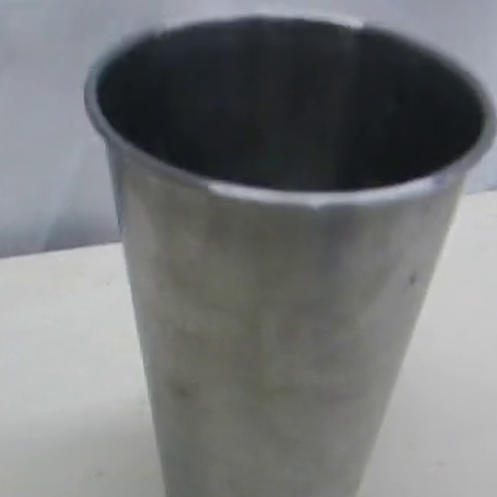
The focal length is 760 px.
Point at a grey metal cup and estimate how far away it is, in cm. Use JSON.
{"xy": [283, 284], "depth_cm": 16.0}
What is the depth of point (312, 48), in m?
0.203
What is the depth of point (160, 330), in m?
0.183
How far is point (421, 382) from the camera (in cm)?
30.6
